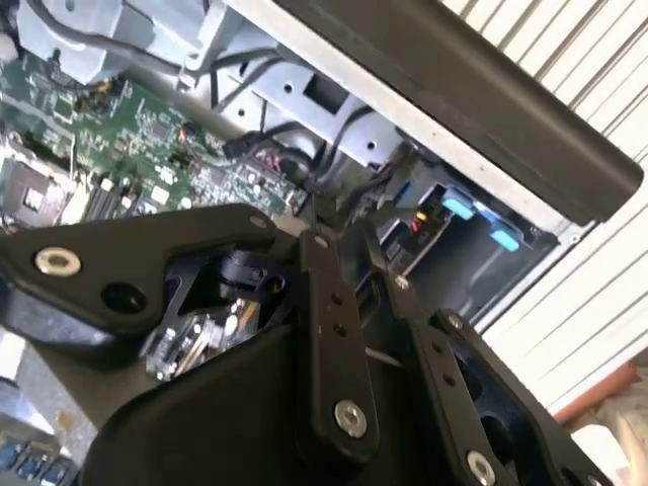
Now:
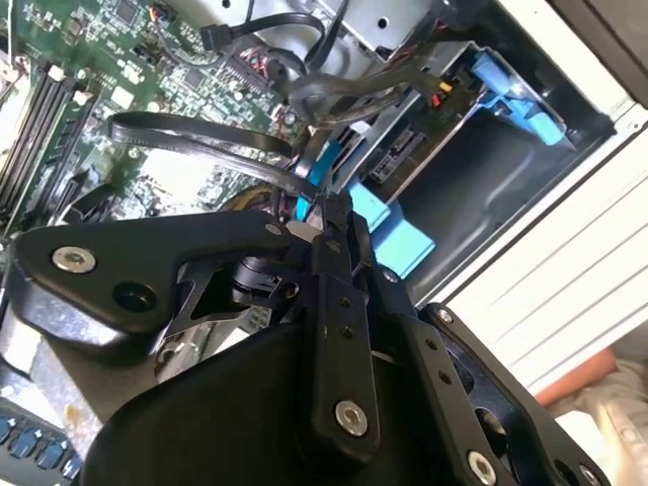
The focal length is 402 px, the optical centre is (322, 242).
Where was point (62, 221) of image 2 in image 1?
hidden
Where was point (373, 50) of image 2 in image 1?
[365, 165]
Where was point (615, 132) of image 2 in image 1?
[559, 242]
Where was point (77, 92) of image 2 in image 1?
[124, 198]
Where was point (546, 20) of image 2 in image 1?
[491, 174]
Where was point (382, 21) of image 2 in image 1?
[371, 144]
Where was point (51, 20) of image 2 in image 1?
[101, 141]
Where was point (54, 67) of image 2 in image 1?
[105, 180]
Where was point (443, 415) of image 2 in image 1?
on the gripper
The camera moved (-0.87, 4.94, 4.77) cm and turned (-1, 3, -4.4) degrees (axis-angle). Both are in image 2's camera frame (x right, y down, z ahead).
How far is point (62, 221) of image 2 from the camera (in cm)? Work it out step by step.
Match in image 1: hidden, so can't triangulate
Estimated depth ~ 26.3 cm
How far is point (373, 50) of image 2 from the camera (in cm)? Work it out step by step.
Match in image 1: (365, 165)
Lens distortion: small
Corrected for the turn = (365, 165) rotated by (1, -3, 4.4) degrees = (350, 161)
Disparity in y = 161 - 50 = 111 px
Pixels from centre = 161 - 242 = -81 px
Depth = (focal length * move down - pixels from centre * move ahead) / disparity = (402 * 4.94 - (-81) * 4.77) / 111 = (1985.88 - (-386.37)) / 111 = 2372.25 / 111 = 21.4 cm
